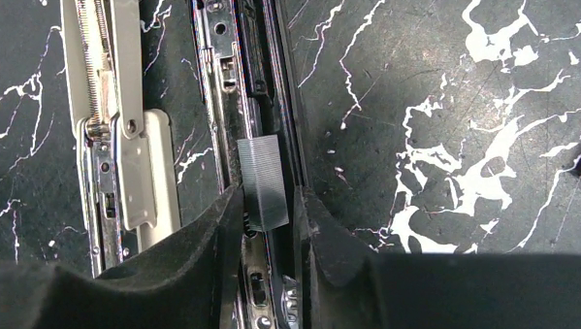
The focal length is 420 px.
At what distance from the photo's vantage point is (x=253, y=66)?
150mm

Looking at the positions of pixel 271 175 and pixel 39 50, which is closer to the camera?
pixel 271 175

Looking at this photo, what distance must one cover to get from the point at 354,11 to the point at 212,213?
0.10 metres

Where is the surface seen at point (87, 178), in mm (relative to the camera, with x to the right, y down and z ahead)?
(-83, 5, 171)

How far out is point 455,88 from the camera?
0.16m

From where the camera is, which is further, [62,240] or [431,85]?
[62,240]

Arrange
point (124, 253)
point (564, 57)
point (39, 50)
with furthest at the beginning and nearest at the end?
point (39, 50), point (124, 253), point (564, 57)

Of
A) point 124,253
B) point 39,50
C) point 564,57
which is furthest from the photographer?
point 39,50

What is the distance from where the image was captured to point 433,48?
155 millimetres

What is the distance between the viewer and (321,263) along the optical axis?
0.261 feet

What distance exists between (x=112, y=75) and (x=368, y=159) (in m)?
0.11

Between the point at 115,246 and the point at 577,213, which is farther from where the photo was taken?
the point at 115,246

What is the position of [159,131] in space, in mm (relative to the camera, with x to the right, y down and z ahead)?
(-57, -14, 181)

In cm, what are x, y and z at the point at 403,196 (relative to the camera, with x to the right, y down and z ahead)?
(4.5, 1.3, 16.7)

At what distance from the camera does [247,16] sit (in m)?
0.15

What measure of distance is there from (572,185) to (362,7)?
10.1 cm

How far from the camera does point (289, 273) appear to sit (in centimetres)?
15.9

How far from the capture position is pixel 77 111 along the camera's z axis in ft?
0.55

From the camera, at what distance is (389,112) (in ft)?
0.54

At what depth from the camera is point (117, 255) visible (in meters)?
0.17

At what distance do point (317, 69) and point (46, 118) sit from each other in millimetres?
137

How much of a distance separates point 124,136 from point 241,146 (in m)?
0.05

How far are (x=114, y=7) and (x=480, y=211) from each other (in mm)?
161
